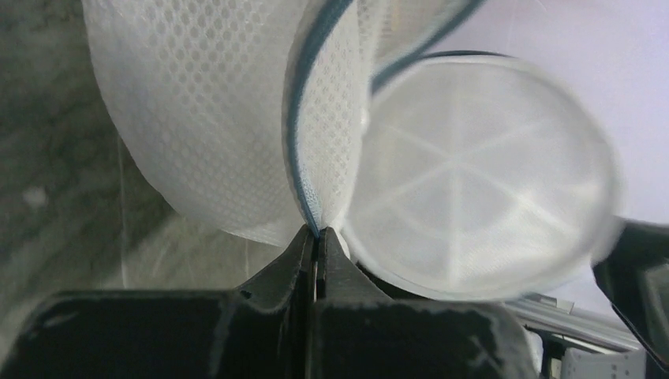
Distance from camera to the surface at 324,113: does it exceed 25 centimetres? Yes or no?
no
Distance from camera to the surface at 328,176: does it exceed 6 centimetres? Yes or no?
yes
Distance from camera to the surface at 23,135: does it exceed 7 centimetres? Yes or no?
yes
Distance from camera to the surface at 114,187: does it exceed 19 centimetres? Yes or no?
no
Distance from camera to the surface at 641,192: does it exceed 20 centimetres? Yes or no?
yes
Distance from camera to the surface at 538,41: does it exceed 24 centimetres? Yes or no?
yes
